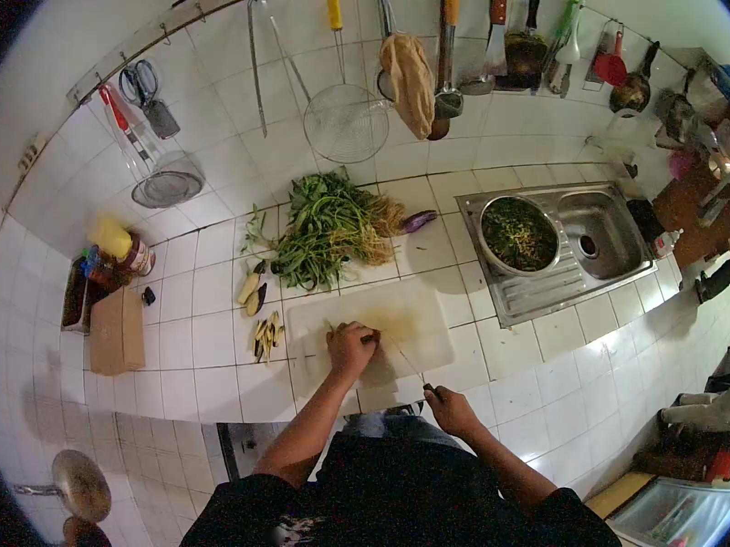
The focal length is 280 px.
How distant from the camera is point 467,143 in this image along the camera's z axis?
0.71 metres

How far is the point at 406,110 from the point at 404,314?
45.3cm

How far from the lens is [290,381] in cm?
63.4

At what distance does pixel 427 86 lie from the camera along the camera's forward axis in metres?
0.41

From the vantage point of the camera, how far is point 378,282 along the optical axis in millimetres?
704

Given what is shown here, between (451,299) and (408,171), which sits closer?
(451,299)

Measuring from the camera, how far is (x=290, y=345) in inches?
26.11

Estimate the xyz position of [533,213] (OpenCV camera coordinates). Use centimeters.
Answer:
(46.3, -16.6, 66.8)

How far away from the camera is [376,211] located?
0.71m

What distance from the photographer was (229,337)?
0.69 metres

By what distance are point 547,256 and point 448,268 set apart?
290 mm

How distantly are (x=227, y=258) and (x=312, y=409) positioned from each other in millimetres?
523

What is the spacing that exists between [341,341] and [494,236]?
47.9 cm

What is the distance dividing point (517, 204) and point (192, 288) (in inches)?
39.07

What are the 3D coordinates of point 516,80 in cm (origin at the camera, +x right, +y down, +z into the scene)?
(34.5, -45.0, 46.8)

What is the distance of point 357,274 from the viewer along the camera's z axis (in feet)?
2.33

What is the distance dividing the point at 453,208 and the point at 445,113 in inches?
11.09

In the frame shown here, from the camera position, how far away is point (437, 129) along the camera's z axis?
1.993ft

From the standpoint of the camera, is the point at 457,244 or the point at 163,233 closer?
the point at 457,244

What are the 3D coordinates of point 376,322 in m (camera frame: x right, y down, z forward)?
(0.027, 0.117, 0.666)
